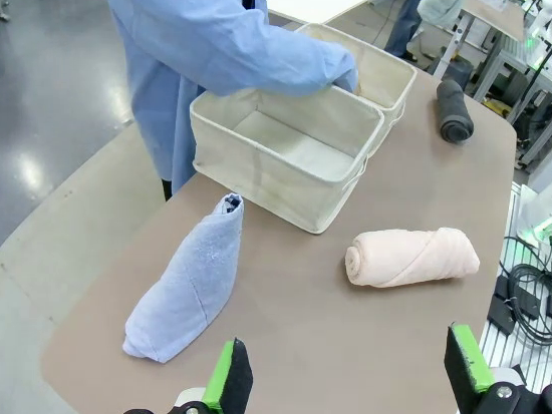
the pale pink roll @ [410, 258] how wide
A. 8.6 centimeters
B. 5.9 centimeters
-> A.
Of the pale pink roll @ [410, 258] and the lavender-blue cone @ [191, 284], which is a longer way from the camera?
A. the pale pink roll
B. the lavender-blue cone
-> A.
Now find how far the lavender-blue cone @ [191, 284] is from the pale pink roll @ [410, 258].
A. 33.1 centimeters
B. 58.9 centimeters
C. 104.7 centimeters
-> A.
